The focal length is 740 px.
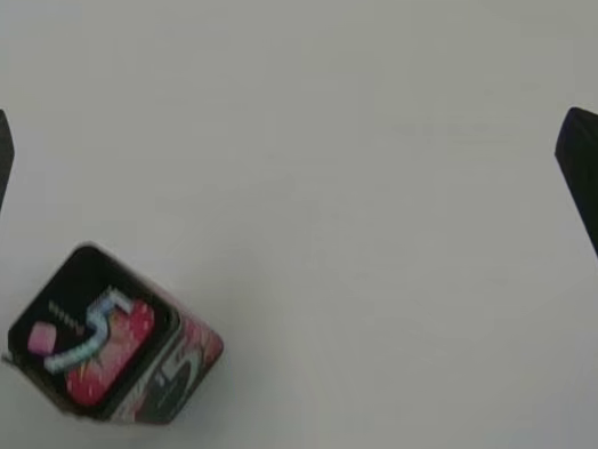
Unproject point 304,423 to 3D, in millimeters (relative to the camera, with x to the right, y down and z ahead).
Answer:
(1, 74, 284)

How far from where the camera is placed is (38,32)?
356 mm

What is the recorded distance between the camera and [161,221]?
31.6 centimetres

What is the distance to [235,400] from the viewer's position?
0.952ft

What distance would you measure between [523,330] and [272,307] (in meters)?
0.095

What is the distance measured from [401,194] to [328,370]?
77mm

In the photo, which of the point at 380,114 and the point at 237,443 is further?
the point at 380,114

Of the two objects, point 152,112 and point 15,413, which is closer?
point 15,413

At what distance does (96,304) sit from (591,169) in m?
0.156

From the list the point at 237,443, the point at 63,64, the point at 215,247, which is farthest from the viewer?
the point at 63,64

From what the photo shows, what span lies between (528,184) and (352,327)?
0.091 metres

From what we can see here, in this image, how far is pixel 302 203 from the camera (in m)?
0.311

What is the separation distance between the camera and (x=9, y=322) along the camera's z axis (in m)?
0.312

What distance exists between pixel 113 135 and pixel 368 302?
138 millimetres

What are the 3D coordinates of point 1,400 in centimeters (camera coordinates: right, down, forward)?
(-12.4, 7.3, 30.2)

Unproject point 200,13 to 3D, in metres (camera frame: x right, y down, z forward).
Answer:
(-0.048, -0.102, 0.346)

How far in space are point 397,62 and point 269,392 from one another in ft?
0.494

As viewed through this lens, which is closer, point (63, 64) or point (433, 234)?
point (433, 234)

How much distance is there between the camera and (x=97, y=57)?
1.136ft

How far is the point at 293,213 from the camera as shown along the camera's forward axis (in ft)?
1.016

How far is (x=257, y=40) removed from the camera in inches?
13.28

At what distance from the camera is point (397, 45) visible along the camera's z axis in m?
0.327

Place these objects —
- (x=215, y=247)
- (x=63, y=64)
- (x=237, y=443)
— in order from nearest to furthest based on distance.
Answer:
(x=237, y=443)
(x=215, y=247)
(x=63, y=64)
